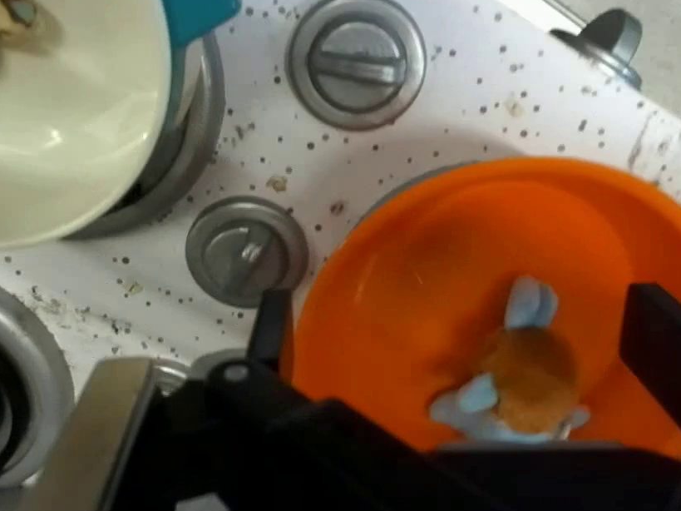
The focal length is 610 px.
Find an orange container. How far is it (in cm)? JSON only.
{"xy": [555, 219], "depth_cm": 23.5}
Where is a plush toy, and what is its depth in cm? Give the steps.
Pixel: (514, 406)
Edge pixels: (487, 350), (588, 419)
Size in the image = sqrt((588 - 487)**2 + (419 - 350)**2) = 122 px
Physical size ~ 4.6 cm
Distance = focal length * physical size / size in the image = 610 * 4.6 / 122 = 23.0 cm
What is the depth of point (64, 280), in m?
0.279
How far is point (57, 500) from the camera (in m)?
0.083
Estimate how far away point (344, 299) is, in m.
0.245
